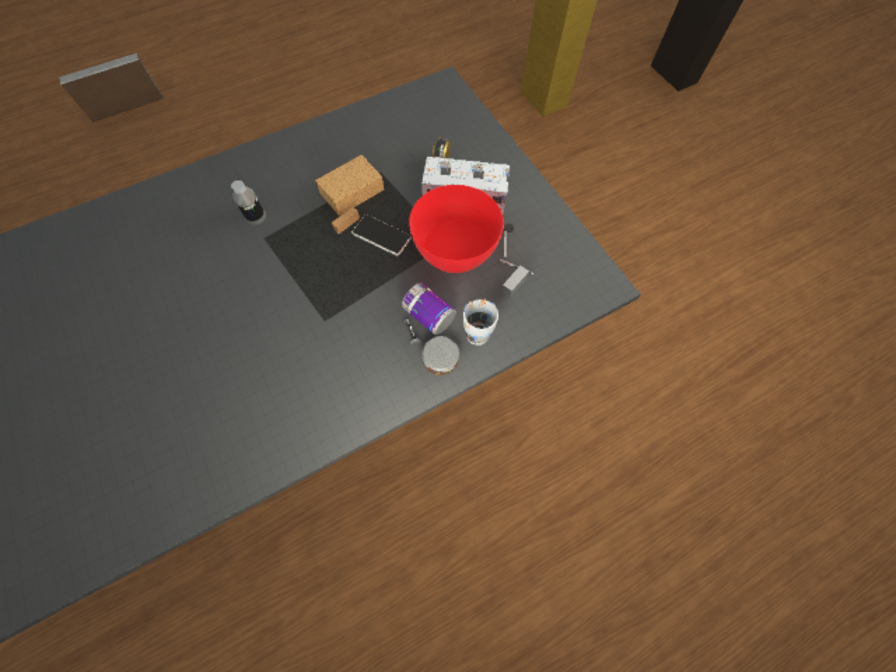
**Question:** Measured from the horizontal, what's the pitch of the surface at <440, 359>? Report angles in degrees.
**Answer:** about 0 deg

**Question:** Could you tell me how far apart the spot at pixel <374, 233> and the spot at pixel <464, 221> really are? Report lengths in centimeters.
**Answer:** about 24 centimetres

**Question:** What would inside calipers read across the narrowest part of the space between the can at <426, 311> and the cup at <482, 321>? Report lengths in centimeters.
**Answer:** about 3 centimetres

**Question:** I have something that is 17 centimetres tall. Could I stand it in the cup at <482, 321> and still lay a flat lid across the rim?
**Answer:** no

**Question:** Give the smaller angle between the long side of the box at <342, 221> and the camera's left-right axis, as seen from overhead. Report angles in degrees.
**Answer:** about 45 deg

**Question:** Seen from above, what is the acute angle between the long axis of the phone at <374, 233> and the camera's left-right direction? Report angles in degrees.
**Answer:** about 29 deg

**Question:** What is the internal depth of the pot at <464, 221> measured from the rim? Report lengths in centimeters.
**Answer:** about 10 centimetres

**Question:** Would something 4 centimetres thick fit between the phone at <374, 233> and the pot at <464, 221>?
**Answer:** no

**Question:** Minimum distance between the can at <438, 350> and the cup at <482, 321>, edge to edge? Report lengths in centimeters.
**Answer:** about 3 centimetres

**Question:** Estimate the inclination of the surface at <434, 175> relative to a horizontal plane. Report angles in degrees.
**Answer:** about 0 deg

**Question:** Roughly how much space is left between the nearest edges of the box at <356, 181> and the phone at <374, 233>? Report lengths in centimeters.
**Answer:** about 4 centimetres

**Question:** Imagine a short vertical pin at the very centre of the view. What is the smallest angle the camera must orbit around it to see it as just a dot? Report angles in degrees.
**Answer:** about 24 deg

